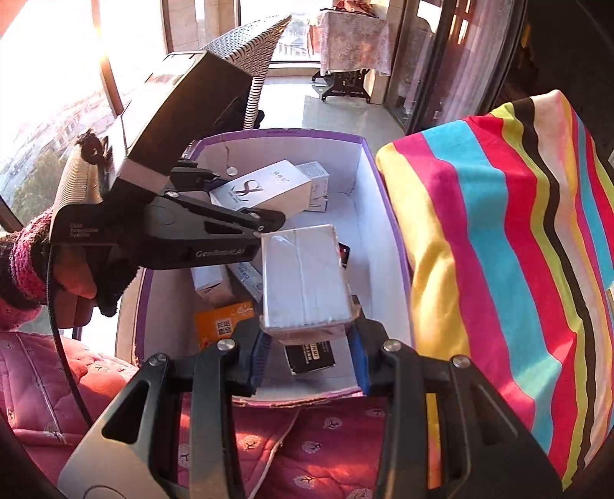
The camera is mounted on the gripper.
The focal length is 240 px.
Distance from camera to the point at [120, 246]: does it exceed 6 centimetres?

yep

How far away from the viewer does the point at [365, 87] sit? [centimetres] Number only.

153.1

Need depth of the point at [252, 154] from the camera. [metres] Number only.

0.331

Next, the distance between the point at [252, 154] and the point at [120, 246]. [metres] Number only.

0.284

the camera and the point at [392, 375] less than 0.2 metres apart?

yep

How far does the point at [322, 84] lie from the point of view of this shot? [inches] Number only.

70.1

